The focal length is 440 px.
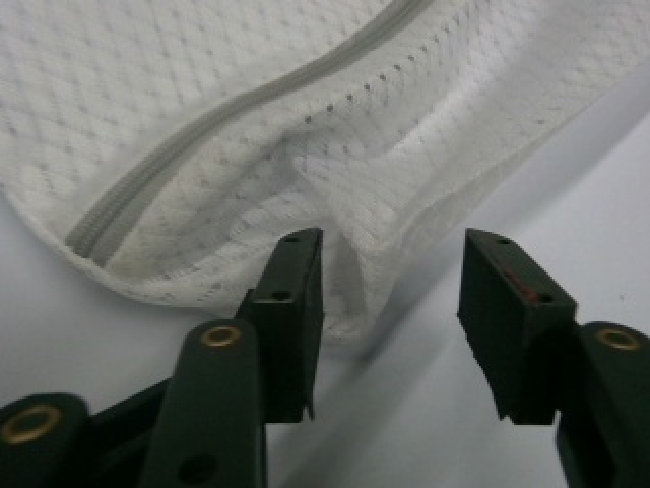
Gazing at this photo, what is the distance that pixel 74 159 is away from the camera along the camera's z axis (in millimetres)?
142

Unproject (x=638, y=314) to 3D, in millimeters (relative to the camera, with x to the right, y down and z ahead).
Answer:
(98, 22, 132)

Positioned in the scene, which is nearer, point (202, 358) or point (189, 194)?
point (202, 358)

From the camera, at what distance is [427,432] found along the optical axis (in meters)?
0.121

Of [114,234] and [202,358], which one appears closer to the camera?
[202,358]

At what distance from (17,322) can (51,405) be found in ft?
0.262

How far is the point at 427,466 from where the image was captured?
117mm

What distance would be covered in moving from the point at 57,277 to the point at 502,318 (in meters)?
0.120

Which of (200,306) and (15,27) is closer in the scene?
(200,306)

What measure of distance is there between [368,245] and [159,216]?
0.063m

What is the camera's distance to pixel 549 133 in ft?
0.493

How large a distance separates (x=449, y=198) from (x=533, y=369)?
0.070m

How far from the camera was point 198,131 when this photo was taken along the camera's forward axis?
0.482ft

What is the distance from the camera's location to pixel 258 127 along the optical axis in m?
0.141

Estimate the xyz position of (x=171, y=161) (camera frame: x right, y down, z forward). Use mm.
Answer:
(-48, -26, 142)

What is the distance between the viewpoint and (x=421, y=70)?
5.94 inches

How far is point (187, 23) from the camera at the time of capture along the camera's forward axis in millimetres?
153

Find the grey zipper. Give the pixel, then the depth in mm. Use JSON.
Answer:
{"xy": [214, 116], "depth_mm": 149}
